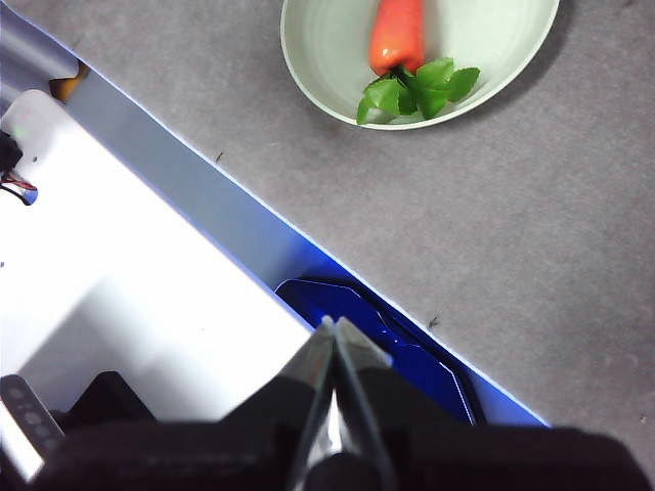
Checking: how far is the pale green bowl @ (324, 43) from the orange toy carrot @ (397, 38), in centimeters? 8.6 centimetres
